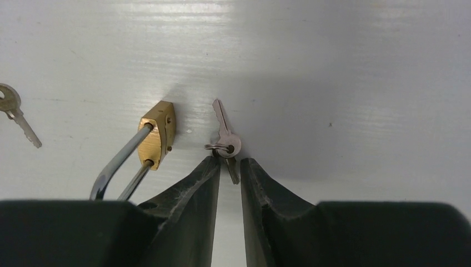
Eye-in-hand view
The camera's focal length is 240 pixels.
Which side would I find the silver key at (12, 104) on relative to my fingers, left or right? Answer in a sentence. Relative to the gripper, the silver key at (12, 104) is on the left.
Along the gripper's forward direction, how far do the fingertips have left to the silver key at (12, 104), in centimetres? Answer in a sentence. Counting only the direction the gripper points, the silver key at (12, 104) is ahead of the jaw tips by 2.5 cm.
